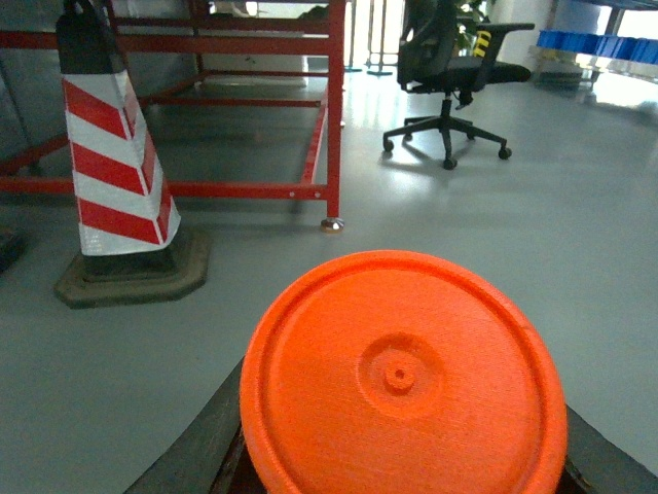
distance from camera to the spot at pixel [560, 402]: 2.5 in.
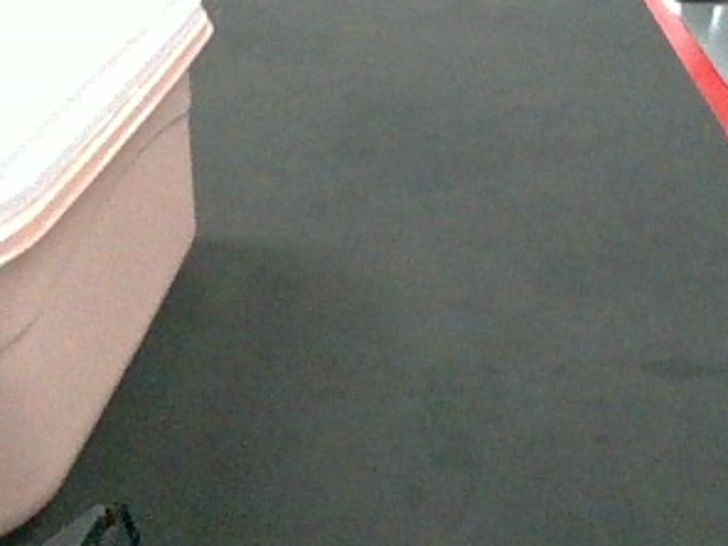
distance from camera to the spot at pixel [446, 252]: 24.2 in.
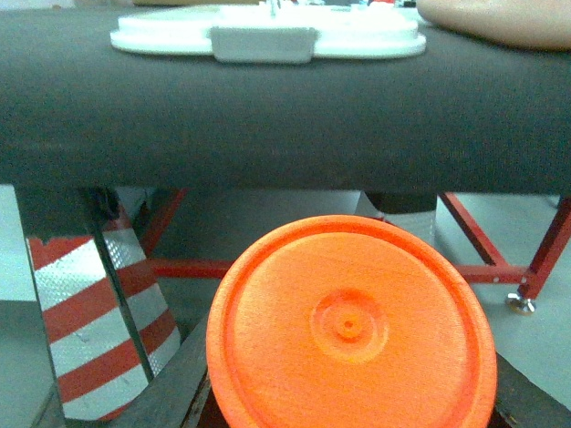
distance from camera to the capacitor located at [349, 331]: 2.5 in.
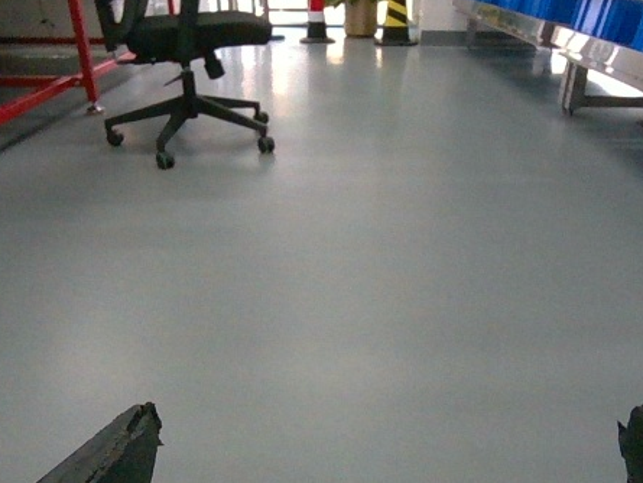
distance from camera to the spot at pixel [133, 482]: 3.5 in.
